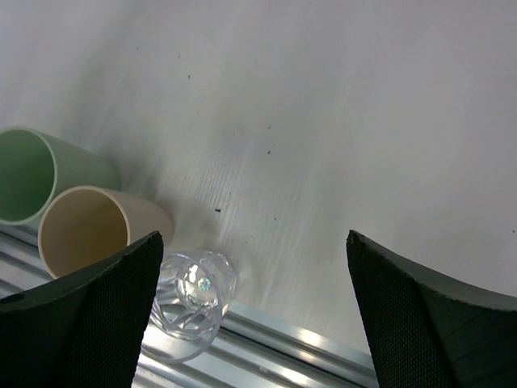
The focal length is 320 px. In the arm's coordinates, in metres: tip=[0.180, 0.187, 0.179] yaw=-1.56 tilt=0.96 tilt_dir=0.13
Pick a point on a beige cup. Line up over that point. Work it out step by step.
Beige cup: at (90, 222)
Going straight down, the gripper lands at: (283, 229)
Offset right in the picture ~ -0.167 m
Offset up in the picture ~ 0.008 m
Picture right, in the arm's axes = (cos(yaw), sin(yaw)) = (cos(-1.56), sin(-1.56)) = (0.011, -1.000)
Picture up, in the arm's axes = (-sin(yaw), cos(yaw)) = (1.000, 0.011)
Move = offset right * picture right + offset up * picture up = -0.167 * (0.011, -1.000) + 0.008 * (1.000, 0.011) = (0.006, 0.167) m
Goal = tip + move = (0.180, 0.187) + (0.006, 0.167) = (0.186, 0.354) m
Distance to move = sqrt(0.006**2 + 0.167**2) = 0.167 m
Already lined up (within 0.02 m)? 0.167 >= 0.02, so no
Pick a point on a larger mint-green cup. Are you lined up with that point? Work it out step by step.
Larger mint-green cup: at (40, 165)
Going straight down, the gripper lands at: (283, 229)
Offset right in the picture ~ -0.222 m
Offset up in the picture ~ 0.061 m
Picture right, in the arm's axes = (cos(yaw), sin(yaw)) = (cos(-1.56), sin(-1.56)) = (0.011, -1.000)
Picture up, in the arm's axes = (-sin(yaw), cos(yaw)) = (1.000, 0.011)
Move = offset right * picture right + offset up * picture up = -0.222 * (0.011, -1.000) + 0.061 * (1.000, 0.011) = (0.059, 0.223) m
Goal = tip + move = (0.180, 0.187) + (0.059, 0.223) = (0.239, 0.410) m
Distance to move = sqrt(0.059**2 + 0.223**2) = 0.231 m
Lined up (within 0.02 m)? 0.231 >= 0.02, so no
